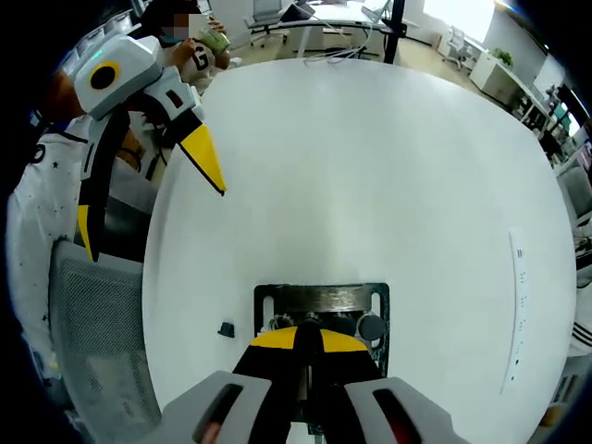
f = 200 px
Question: How far is pixel 450,343 from where the picture was taken (millimetres)?
Answer: Approximately 163 mm

Question: Tell me if pixel 354,186 is nearer to the camera than 410 mm.
Answer: Yes

Question: What depth would a depth sensor at the camera report for pixel 419,272 (millimetres)?
Answer: Approximately 192 mm

Question: More than 75 mm between the camera and pixel 424,288?
Answer: Yes

Question: Checking: how far is pixel 195,354 from pixel 275,325 (millimetres)?
Answer: Approximately 136 mm

